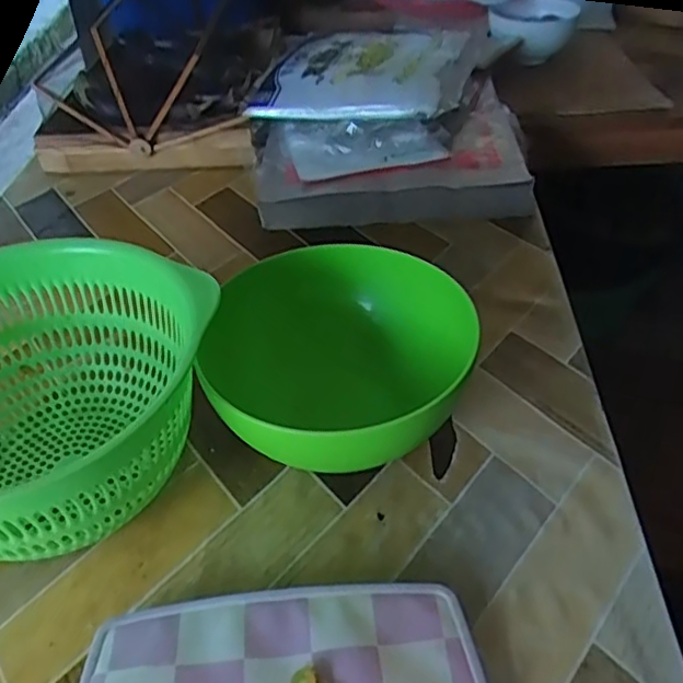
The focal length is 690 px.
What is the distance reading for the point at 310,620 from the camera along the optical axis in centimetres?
37.6

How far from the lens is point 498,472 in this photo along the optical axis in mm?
461

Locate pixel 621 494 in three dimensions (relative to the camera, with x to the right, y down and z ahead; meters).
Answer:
(0.182, 0.099, 0.445)

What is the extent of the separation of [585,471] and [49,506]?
1.090 ft

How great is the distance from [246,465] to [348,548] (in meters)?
0.093

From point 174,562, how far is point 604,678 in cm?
25.3

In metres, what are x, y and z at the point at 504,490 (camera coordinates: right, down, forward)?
(0.107, 0.099, 0.453)

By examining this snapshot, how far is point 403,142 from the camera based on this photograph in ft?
2.221

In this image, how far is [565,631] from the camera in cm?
38.1

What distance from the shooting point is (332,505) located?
1.467 feet

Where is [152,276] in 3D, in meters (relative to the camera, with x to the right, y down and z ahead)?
(-0.126, -0.044, 0.459)

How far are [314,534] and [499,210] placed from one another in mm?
401

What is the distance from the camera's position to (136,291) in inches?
18.73

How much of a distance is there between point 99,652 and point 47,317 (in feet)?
0.794

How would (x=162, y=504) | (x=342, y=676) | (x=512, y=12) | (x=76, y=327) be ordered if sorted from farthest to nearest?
(x=512, y=12) → (x=76, y=327) → (x=162, y=504) → (x=342, y=676)

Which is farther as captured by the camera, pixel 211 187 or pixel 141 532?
pixel 211 187

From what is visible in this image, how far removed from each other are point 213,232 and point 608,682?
0.507 m

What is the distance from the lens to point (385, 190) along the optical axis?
0.670 meters

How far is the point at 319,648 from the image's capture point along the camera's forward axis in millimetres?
365

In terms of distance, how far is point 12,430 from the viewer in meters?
0.501

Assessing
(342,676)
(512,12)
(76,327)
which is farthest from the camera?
(512,12)

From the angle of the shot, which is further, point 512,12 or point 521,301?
point 512,12

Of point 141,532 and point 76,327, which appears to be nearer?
point 141,532
